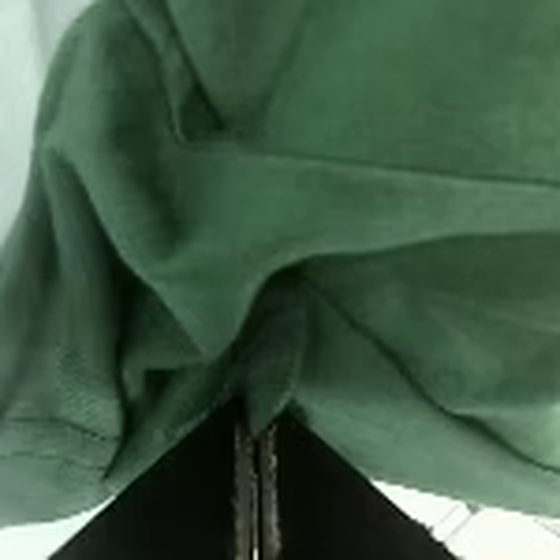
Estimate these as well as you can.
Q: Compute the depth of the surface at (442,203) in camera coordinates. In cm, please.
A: The camera is 11.3cm from the surface at (442,203).
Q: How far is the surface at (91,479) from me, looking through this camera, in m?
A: I'd say 0.156m.
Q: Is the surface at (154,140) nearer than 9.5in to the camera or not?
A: yep
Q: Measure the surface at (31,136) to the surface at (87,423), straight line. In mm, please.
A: Close to 48mm.
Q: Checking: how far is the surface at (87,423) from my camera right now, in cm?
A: The camera is 15.1cm from the surface at (87,423).
